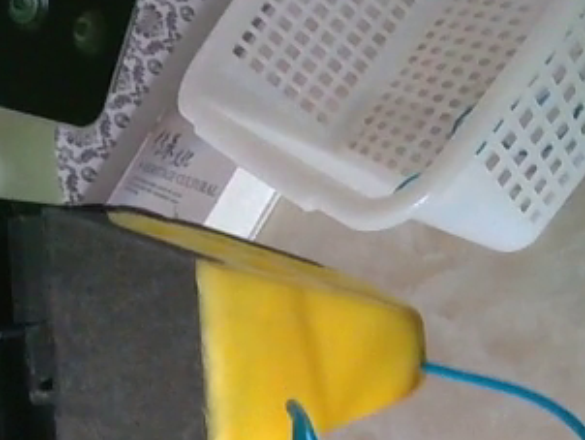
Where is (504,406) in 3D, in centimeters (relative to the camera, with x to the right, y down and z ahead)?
(9.3, 8.2, 32.9)

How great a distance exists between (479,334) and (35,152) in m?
0.246

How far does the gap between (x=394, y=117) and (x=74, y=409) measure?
38.0cm

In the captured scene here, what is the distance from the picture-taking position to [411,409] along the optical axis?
0.364m

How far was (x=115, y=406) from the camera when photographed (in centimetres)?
12.6

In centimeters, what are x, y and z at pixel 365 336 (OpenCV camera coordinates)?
(1.2, 2.0, 12.7)

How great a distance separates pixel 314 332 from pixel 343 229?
13.78 inches

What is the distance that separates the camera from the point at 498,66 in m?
0.441

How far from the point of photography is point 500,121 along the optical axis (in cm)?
27.6

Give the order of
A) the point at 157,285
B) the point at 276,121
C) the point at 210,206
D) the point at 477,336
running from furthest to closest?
the point at 210,206, the point at 276,121, the point at 477,336, the point at 157,285

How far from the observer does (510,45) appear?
0.443 metres

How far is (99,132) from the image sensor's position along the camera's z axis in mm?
719

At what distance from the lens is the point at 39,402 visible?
0.140m

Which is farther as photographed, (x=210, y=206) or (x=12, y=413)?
(x=210, y=206)

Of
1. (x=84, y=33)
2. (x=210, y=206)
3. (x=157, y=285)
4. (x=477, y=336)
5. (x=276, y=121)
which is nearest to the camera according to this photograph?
(x=157, y=285)

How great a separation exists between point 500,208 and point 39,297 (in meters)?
0.206

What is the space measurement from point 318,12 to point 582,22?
0.236 metres

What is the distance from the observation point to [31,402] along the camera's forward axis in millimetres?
141

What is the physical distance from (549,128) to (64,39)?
0.633 ft

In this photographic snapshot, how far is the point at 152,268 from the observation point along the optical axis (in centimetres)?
12.4

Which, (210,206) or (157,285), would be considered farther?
(210,206)

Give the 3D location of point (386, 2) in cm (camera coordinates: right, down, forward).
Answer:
(5.9, -13.6, 49.9)

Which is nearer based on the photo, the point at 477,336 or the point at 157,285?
the point at 157,285
